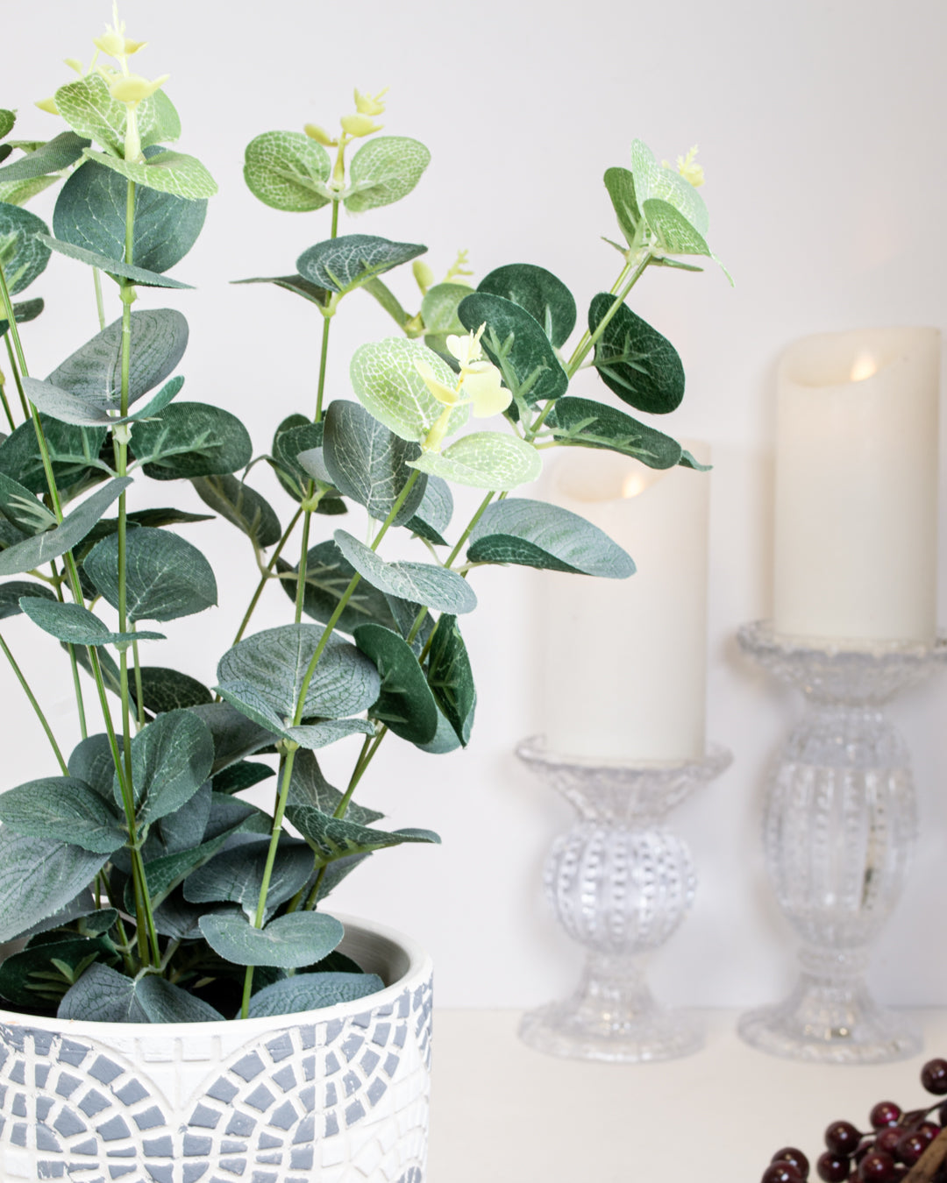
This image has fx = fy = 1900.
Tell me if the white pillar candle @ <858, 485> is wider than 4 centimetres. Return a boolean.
True
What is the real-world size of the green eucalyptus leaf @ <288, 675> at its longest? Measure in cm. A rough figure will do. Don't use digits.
Five centimetres.
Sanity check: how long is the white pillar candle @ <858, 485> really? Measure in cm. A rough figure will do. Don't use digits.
Sixteen centimetres.
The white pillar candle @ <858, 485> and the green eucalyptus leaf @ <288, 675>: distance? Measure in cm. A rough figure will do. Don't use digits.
Forty-seven centimetres.
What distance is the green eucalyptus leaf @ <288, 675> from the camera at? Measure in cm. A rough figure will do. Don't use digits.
Fifty-six centimetres.
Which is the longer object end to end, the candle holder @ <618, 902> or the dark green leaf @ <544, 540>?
The candle holder.
